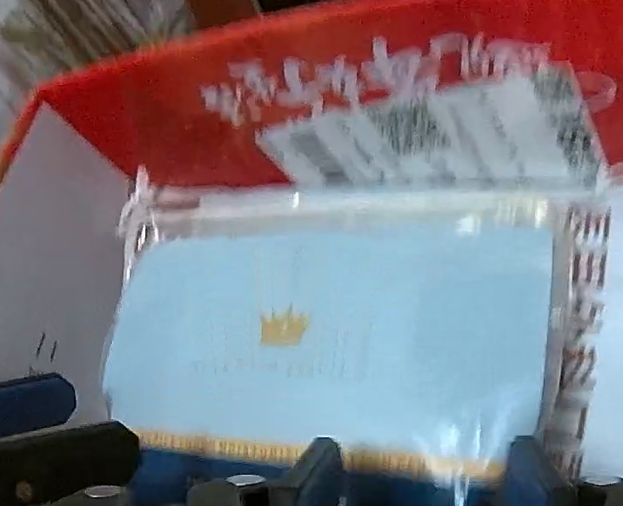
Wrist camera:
1. I need to know which is nearer the camera, the spot at <140, 149> or the spot at <405, 159>.
the spot at <405, 159>
2. Estimate the distance between the camera and the spot at <30, 369>. A rough figure will do.
26 centimetres
3. please estimate depth for the spot at <211, 174>
A rough figure will do.
29 centimetres
4. Tell me the depth offset from the spot at <107, 146> to the spot at <16, 106>. A rough figure will do.
27 centimetres
5. How far back from the lens is the spot at <18, 3>? A rough figure will do.
54 centimetres
